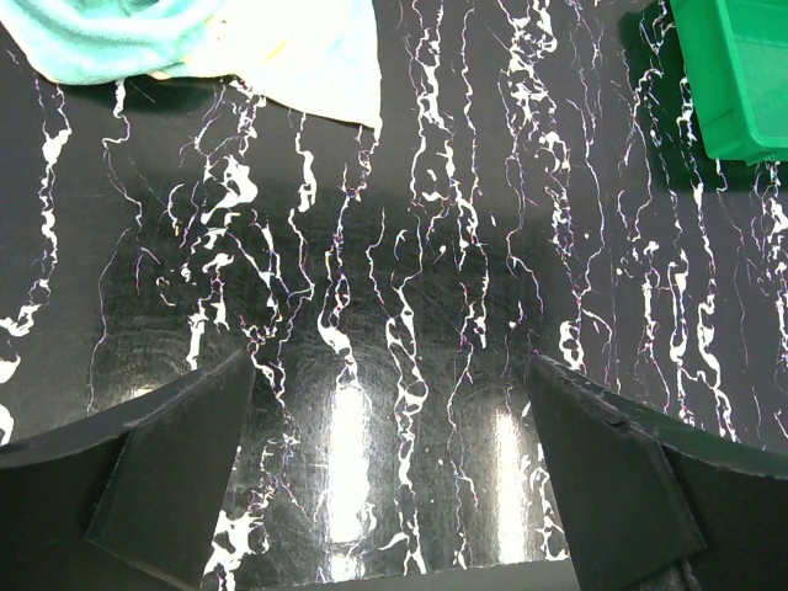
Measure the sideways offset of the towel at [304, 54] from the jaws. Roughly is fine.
Approximately 0.07 m to the left.
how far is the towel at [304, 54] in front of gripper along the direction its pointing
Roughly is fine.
Roughly 0.32 m.
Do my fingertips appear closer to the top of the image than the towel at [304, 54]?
No.
